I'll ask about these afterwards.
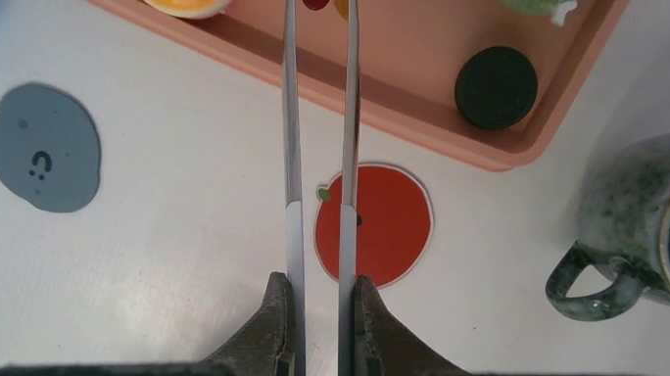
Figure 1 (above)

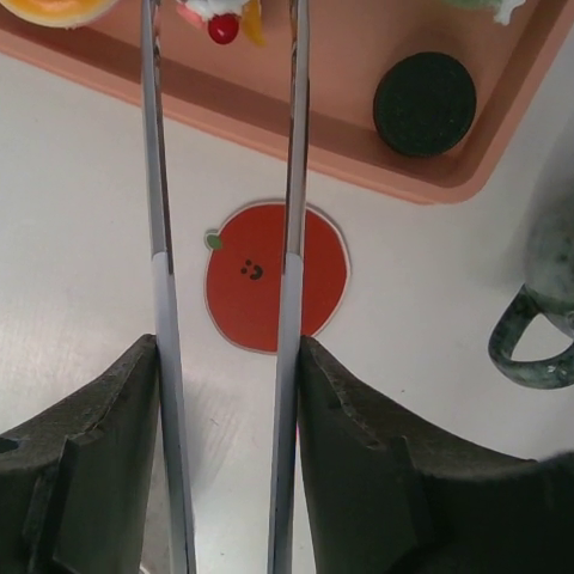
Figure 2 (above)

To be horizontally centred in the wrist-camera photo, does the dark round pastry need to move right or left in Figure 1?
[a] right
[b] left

b

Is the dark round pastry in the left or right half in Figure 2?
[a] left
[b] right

b

